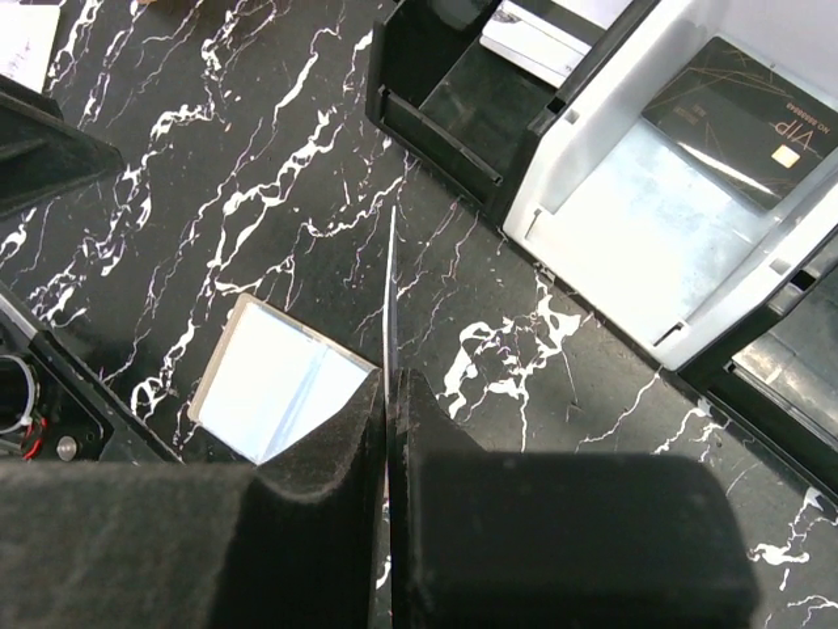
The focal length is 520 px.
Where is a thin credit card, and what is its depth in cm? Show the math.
Pixel: (754, 130)
Edge pixels: (684, 68), (809, 172)
Size in the image = sqrt((809 - 684)^2 + (172 - 68)^2) = 163 px
Actual size ≈ 8.8 cm
Distance = focal length * actual size / size in the image = 520 * 8.8 / 163 = 28.1 cm
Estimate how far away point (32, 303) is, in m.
0.46
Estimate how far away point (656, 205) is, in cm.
29.7
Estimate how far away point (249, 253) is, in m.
0.39
